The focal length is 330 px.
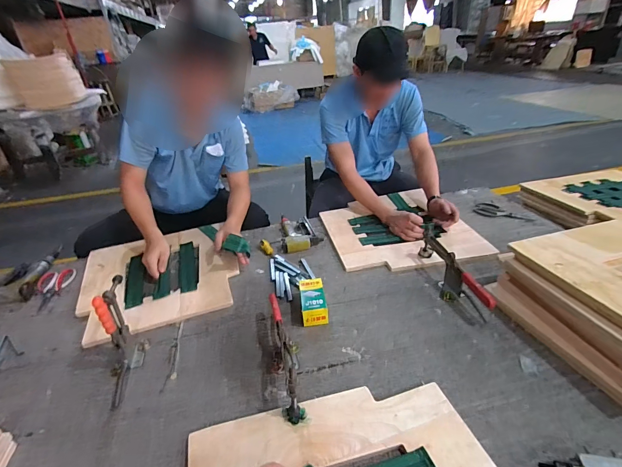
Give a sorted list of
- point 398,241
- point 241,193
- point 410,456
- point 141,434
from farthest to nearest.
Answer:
point 241,193 → point 398,241 → point 141,434 → point 410,456

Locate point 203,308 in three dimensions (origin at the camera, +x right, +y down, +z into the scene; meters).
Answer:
(-0.291, 0.205, 0.897)

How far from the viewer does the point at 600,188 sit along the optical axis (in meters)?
1.40

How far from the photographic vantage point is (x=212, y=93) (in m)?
1.17

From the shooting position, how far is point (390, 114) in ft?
4.41

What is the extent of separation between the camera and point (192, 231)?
1245 millimetres

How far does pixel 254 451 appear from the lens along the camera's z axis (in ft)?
1.87

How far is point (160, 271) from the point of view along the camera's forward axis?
1.00 metres

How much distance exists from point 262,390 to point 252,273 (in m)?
0.40

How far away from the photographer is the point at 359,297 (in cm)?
89.5

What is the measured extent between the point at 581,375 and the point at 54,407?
3.510ft

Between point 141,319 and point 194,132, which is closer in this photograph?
point 141,319

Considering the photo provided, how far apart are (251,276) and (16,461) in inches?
23.89

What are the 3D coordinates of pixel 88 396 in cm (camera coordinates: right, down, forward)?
(-47.2, 34.5, 70.1)

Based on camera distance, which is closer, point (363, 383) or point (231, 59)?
point (363, 383)

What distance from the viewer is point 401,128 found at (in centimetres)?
139.3

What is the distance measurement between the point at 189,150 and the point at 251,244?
41.2cm

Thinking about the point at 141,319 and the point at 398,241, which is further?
the point at 398,241

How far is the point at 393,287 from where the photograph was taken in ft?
3.03

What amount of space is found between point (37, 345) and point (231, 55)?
1036 mm

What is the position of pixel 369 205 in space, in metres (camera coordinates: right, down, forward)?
(0.215, -0.105, 1.218)

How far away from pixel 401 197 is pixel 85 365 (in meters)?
1.12

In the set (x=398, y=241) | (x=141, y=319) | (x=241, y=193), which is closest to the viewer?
(x=141, y=319)
